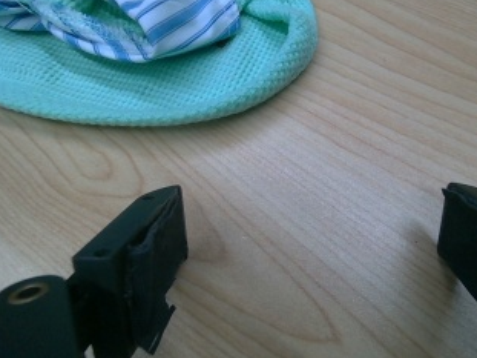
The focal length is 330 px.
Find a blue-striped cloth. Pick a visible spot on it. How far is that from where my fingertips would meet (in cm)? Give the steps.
Where the fingertips would meet: pixel (311, 199), depth ≈ 11.2 cm
Blue-striped cloth: pixel (117, 37), depth ≈ 12.8 cm
Forward = object depth − fingertip depth = 12.8 − 11.2 = 1.6 cm
Right of the fingertips ≈ -7.4 cm
Down from the fingertips ≈ -6.1 cm
Distance = √(forward² + right² + down²) = √(1.6² + (-7.4)² + (-6.1)²) = 9.7 cm
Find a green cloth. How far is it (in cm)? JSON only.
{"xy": [23, 71], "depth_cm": 13.2}
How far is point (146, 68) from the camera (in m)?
0.134
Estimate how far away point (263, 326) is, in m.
0.093
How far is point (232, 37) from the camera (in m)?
0.140
